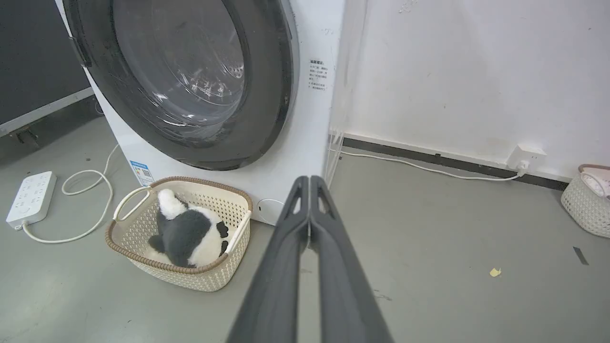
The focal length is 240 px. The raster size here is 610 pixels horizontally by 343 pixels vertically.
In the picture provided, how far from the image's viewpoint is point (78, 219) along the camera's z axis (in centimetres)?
70.3

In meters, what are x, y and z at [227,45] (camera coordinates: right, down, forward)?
(-0.143, -0.233, 0.435)

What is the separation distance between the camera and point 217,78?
1.597ft

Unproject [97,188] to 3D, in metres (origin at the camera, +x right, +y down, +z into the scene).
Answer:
(-0.730, 0.069, 0.812)

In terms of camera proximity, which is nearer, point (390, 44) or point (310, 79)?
point (310, 79)

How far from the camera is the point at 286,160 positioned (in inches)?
20.24

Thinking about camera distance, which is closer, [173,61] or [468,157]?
[173,61]

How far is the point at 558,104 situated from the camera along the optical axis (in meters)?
0.735

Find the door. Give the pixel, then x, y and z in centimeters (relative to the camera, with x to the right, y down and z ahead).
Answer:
[267, 95], at (-6.0, -12.3, 39.1)

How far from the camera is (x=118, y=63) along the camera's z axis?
0.490m

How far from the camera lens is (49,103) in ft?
3.155

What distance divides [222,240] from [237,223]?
3.51 inches

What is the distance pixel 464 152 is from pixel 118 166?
1.374 metres

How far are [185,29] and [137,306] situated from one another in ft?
2.008

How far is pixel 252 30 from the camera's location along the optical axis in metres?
0.346

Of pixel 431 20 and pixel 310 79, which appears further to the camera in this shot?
pixel 431 20

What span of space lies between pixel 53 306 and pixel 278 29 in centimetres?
77.9

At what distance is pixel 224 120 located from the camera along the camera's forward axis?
49.5 cm
